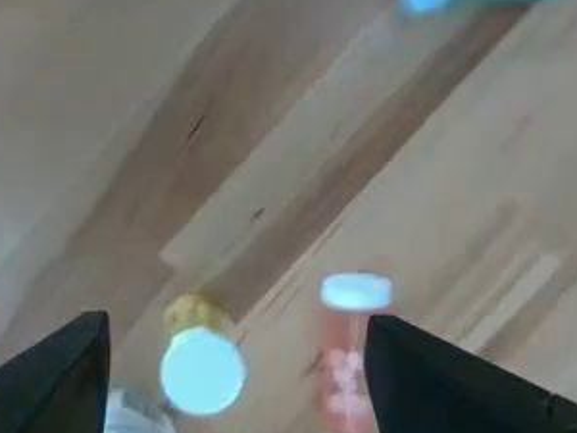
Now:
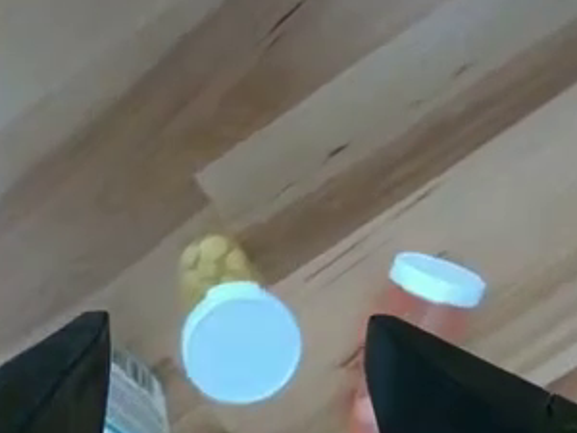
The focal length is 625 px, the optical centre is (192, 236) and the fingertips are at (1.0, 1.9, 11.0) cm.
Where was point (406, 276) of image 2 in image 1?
[334, 294]
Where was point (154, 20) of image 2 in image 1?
[104, 149]
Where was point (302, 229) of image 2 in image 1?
[249, 276]
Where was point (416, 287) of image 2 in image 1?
[342, 302]
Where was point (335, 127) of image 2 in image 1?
[253, 196]
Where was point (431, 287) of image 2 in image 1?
[354, 299]
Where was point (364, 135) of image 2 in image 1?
[276, 197]
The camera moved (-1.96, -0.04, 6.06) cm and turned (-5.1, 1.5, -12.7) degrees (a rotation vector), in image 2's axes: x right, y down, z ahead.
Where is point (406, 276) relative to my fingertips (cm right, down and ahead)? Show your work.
In image 1: (334, 294)
Lens distortion: small
With the camera's turn undone = (334, 294) rotated by (5.1, -1.5, 12.7) degrees = (306, 266)
Shift in x = 306 - 406 = -100 px
Pixels from centre = 306 - 192 = 114 px
Depth = (focal length * move right - pixels from centre * move ahead) / shift = (625 * (-1.96) - 114 * 6.06) / (-100) = (-1225 - 690.84) / (-100) = -1915.84 / (-100) = 19.2 cm
Right of the camera = (x - centre x) * depth / focal length = (406 - 192) * 19.2 / 625 = 6.6 cm
Down from the camera = (y - centre y) * depth / focal length = (276 - 236) * 19.2 / 625 = 1.2 cm
Offset = (right, down, depth) - fingertips = (6.6, 1.2, 19.2) - (1.0, 1.9, 11.0) = (5.6, -0.7, 8.2) cm
Is that point where the fingertips would close? no
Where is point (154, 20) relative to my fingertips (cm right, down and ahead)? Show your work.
In image 1: (104, 149)
Lens distortion: small
With the camera's turn undone = (104, 149) rotated by (5.1, -1.5, 12.7) degrees = (114, 72)
Shift in y = 72 - 20 = 52 px
Pixels from centre = 72 - 236 = -164 px
Depth = (focal length * move down - pixels from centre * move ahead) / shift = (625 * (-0.04) - (-164) * 6.06) / 52 = (-25 - (-993.84)) / 52 = 968.84 / 52 = 18.6 cm
Right of the camera = (x - centre x) * depth / focal length = (154 - 192) * 18.6 / 625 = -1.1 cm
Down from the camera = (y - centre y) * depth / focal length = (20 - 236) * 18.6 / 625 = -6.4 cm
Offset = (right, down, depth) - fingertips = (-1.1, -6.4, 18.6) - (1.0, 1.9, 11.0) = (-2.1, -8.3, 7.6) cm
Is that point where the fingertips would close? no
